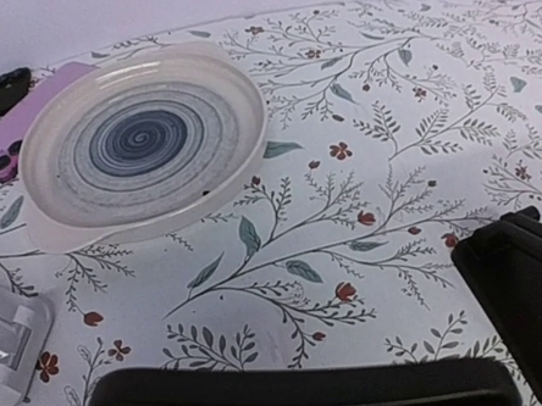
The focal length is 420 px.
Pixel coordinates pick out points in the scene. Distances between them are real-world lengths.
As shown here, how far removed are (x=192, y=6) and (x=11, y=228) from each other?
0.287m

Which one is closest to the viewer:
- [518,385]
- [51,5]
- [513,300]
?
[518,385]

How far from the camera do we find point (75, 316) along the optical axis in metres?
0.218

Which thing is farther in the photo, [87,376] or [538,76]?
[538,76]

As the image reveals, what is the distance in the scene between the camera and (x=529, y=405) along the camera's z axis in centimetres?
17.3

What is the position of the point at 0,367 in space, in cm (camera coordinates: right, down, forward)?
(-14.0, 8.3, 17.2)

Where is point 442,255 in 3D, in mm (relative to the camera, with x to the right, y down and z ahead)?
(103, 32, 236)

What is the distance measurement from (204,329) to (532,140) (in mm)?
294

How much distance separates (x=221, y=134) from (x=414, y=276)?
0.161 metres

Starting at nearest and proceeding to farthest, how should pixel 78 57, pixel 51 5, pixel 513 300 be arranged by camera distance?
pixel 513 300 < pixel 51 5 < pixel 78 57

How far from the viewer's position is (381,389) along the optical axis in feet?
0.172

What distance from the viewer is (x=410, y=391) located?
5.1 centimetres

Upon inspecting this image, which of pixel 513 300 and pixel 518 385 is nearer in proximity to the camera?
pixel 518 385

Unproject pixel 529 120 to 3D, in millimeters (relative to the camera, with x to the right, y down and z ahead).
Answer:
(227, -75, 315)

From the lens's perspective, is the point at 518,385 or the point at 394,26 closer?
the point at 518,385

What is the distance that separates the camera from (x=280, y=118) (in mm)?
316

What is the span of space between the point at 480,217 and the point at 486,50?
240 mm

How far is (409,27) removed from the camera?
0.414 m

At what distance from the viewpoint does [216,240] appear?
0.248m

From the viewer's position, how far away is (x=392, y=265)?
233 mm

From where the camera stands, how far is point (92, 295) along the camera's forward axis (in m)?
0.226

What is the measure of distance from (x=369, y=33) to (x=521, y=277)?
0.964ft

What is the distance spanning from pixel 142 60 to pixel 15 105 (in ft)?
0.455
